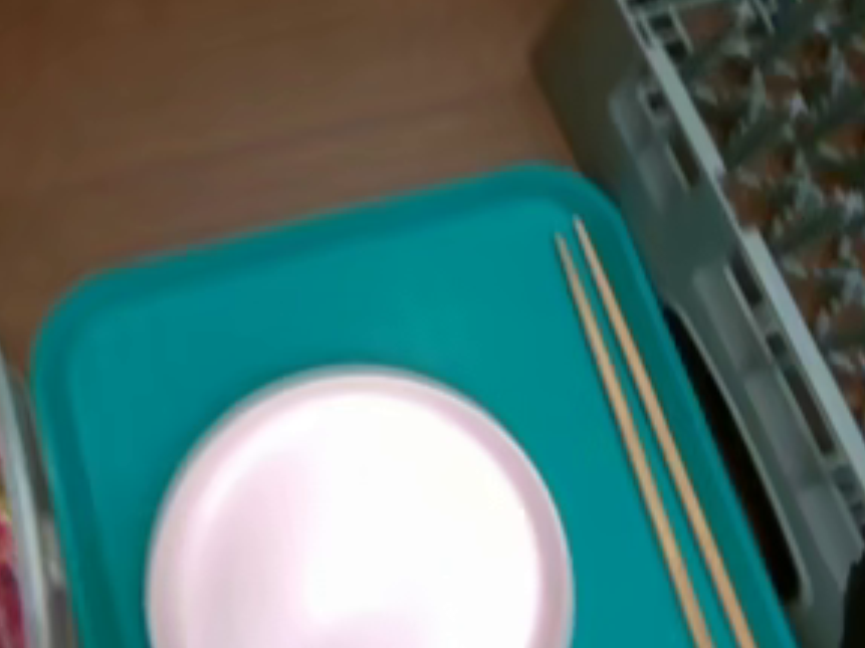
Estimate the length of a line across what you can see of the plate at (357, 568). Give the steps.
True span ≈ 18.6 cm
Edges: (149, 571), (571, 571)
Span in the image = 571 − 149 = 422 px
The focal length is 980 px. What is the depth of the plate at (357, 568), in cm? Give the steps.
Depth = focal length × true span / span in the image = 980 × 18.6 / 422 = 43.2 cm
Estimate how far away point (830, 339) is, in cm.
50.1
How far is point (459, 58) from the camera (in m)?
0.547
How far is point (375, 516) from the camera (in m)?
0.449
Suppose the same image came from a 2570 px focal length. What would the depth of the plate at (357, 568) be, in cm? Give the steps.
Depth = focal length × true span / span in the image = 2570 × 18.6 / 422 = 113.3 cm
